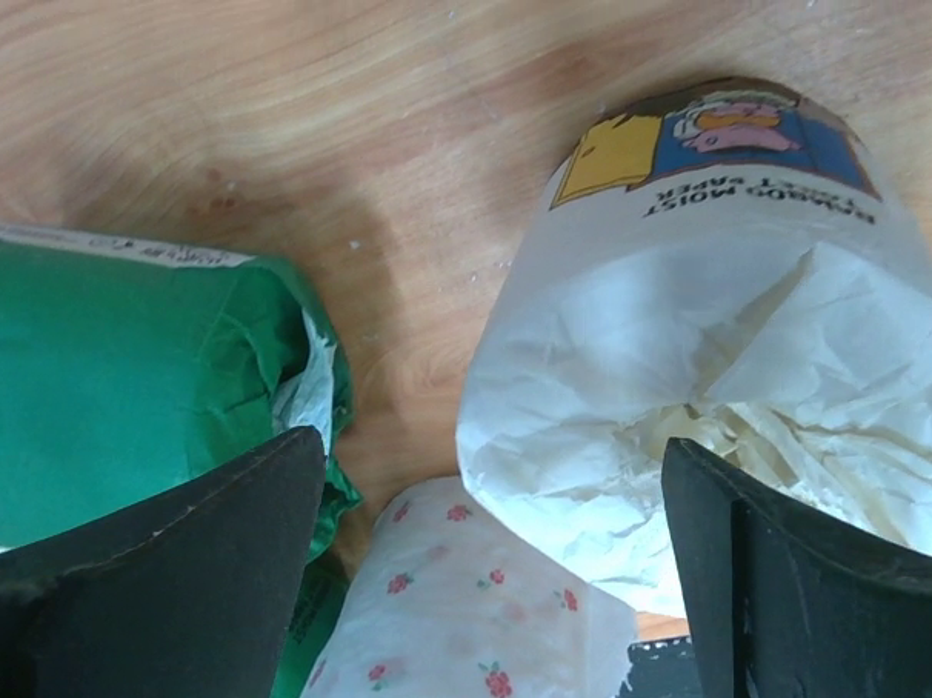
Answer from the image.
[request] Should the camera pan left to bring the green-wrapped paper towel at pixel x=94, y=360 to the centre of the shot?
A) no
B) yes
[reply] B) yes
[request] Rotate the picture 90 degrees clockwise: which edge, bottom or top, is the green-wrapped paper towel at pixel x=94, y=360 now closer to?
A) top
B) bottom
[reply] A) top
